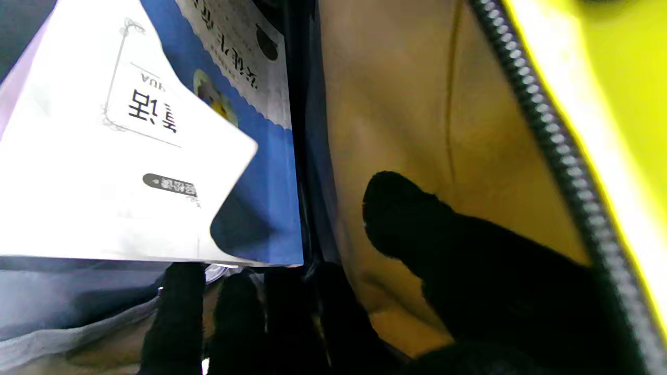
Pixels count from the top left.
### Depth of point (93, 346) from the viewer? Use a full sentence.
From the lens, point (93, 346) is about 15.2 centimetres away.

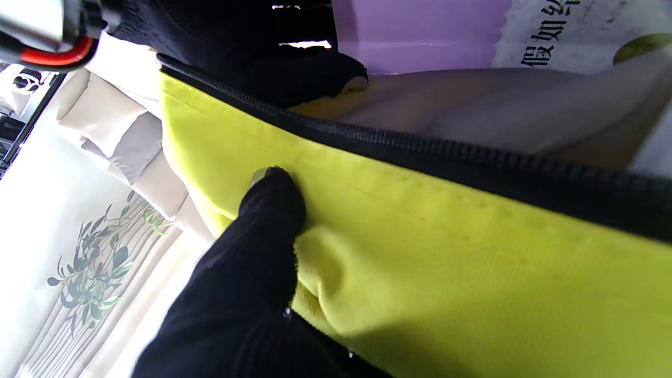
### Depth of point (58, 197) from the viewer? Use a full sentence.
From the lens, point (58, 197) is about 76.8 centimetres away.

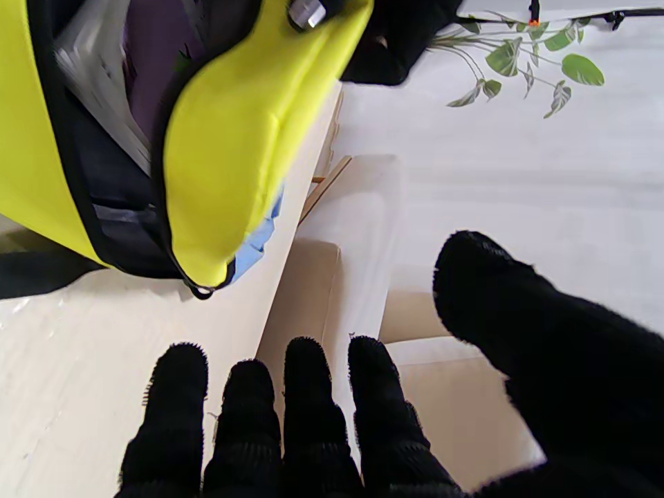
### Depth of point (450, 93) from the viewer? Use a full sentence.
From the lens, point (450, 93) is about 82.2 centimetres away.

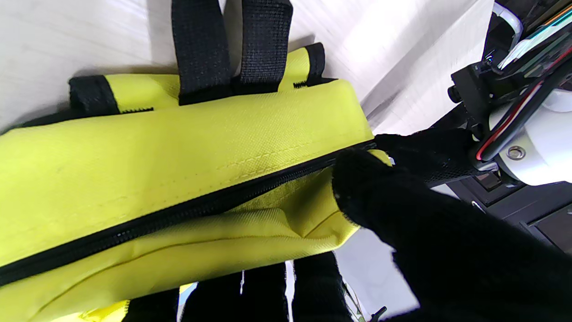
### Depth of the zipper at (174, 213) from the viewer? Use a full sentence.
From the lens, the zipper at (174, 213) is about 9.9 centimetres away.

